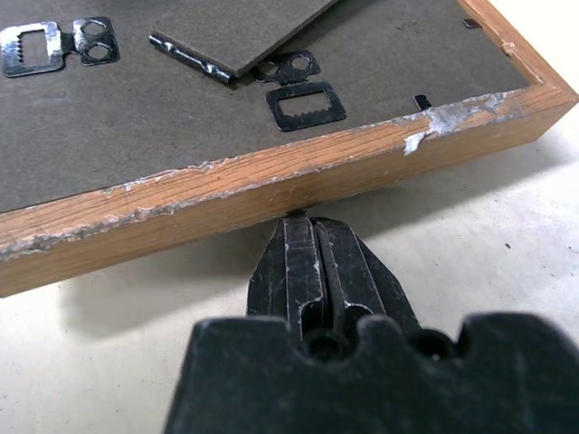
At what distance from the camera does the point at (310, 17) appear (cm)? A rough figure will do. 12 cm
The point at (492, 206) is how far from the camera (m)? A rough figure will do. 0.12 m
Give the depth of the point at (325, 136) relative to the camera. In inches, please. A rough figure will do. 4 in
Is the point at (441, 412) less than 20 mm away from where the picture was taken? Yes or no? no
